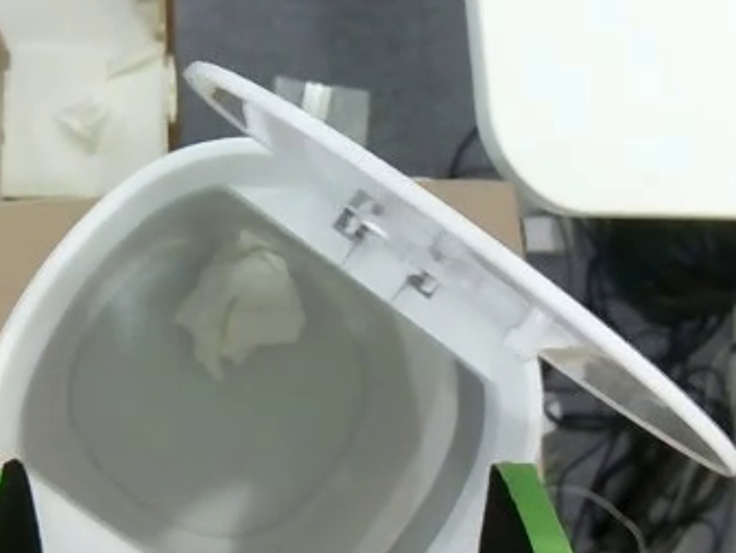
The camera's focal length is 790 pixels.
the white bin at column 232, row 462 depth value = 222 mm.
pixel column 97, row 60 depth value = 964 mm.
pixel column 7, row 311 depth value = 291 mm.
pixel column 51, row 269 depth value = 173 mm.
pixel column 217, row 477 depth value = 217 mm.
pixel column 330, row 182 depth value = 181 mm.
